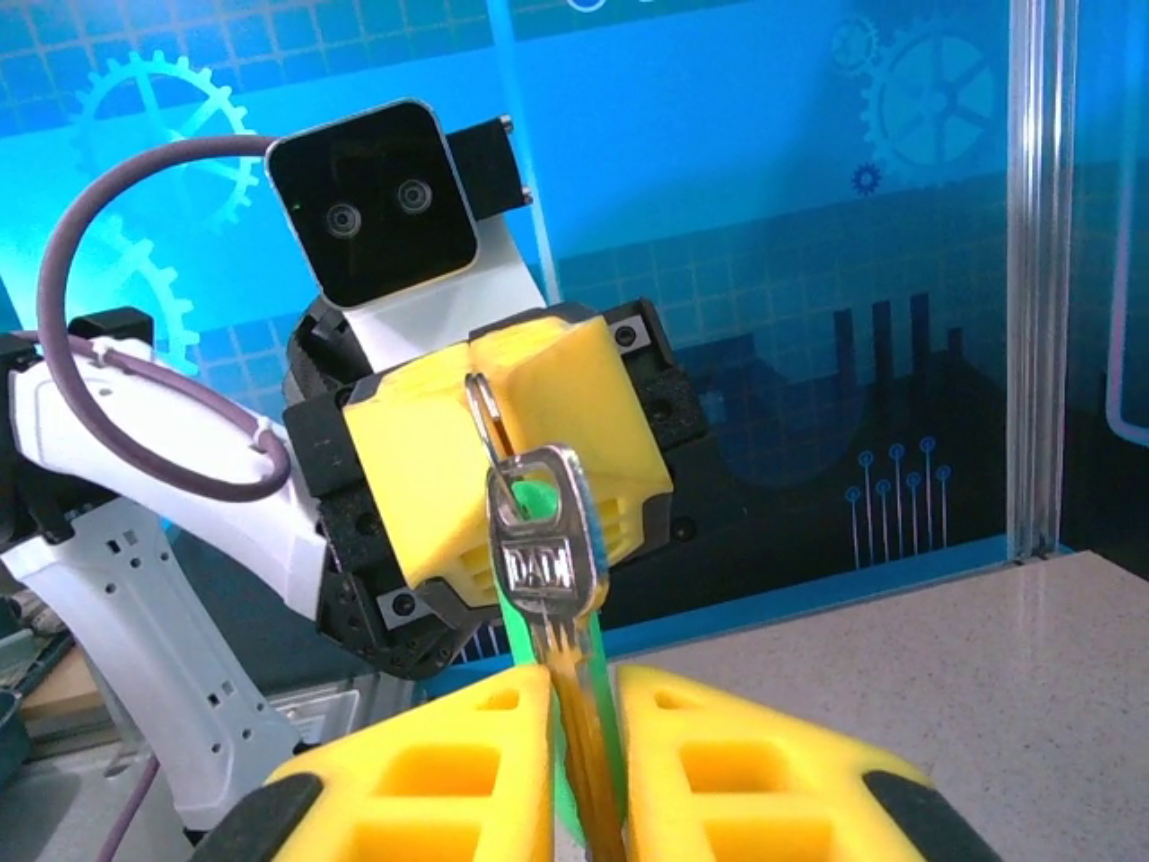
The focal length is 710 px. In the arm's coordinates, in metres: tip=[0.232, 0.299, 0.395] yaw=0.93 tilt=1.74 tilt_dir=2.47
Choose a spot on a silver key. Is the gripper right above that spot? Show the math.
Silver key: pixel (543, 532)
Going straight down, the gripper lands at: (587, 699)
Error right in the picture ≈ -0.002 m
Error up in the picture ≈ 0.000 m
Picture right, in the arm's axes = (cos(yaw), sin(yaw)) = (cos(0.93), sin(0.93)) = (0.598, 0.802)
Picture up, in the arm's axes = (-sin(yaw), cos(yaw)) = (-0.802, 0.598)
Move = error right * picture right + error up * picture up = -0.002 * (0.598, 0.802) + 0.000 * (-0.802, 0.598) = (-0.001, -0.002) m
Goal = tip + move = (0.232, 0.299) + (-0.001, -0.002) = (0.231, 0.297) m
Length of the move = sqrt((-0.001)^2 + (-0.002)^2) = 0.002 m
Lined up (within 0.02 m)? 0.002 < 0.02, so yes
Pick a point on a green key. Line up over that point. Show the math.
Green key: pixel (605, 715)
Going straight down, the gripper lands at: (587, 699)
Error right in the picture ≈ 0.002 m
Error up in the picture ≈ -0.007 m
Picture right, in the arm's axes = (cos(yaw), sin(yaw)) = (cos(0.93), sin(0.93)) = (0.598, 0.802)
Picture up, in the arm's axes = (-sin(yaw), cos(yaw)) = (-0.802, 0.598)
Move = error right * picture right + error up * picture up = 0.002 * (0.598, 0.802) + (-0.007) * (-0.802, 0.598) = (0.007, -0.003) m
Goal = tip + move = (0.232, 0.299) + (0.007, -0.003) = (0.239, 0.296) m
Length of the move = sqrt(0.007^2 + (-0.003)^2) = 0.008 m
Lined up before moving (within 0.02 m)? 0.008 < 0.02, so yes
